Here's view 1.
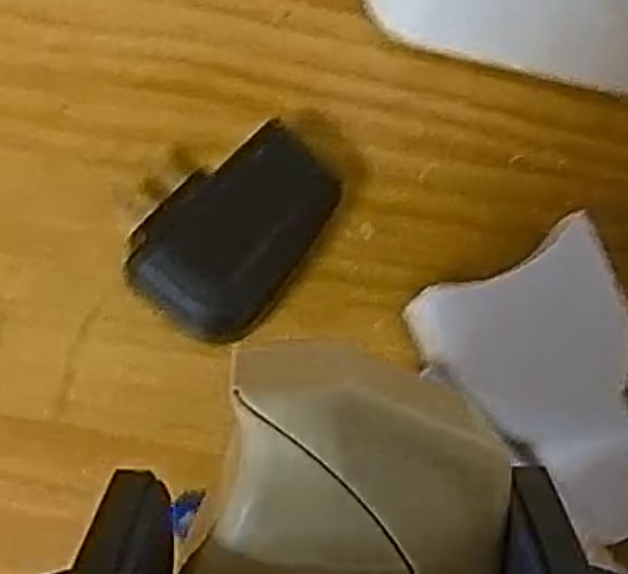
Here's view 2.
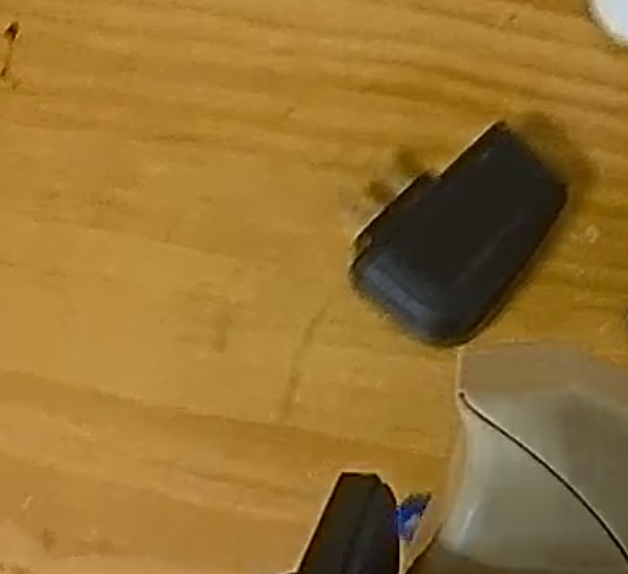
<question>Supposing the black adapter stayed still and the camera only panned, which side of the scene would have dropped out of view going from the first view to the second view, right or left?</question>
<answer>Right</answer>
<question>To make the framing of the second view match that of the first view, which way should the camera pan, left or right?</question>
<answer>Right</answer>
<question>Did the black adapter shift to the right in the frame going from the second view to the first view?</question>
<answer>No</answer>
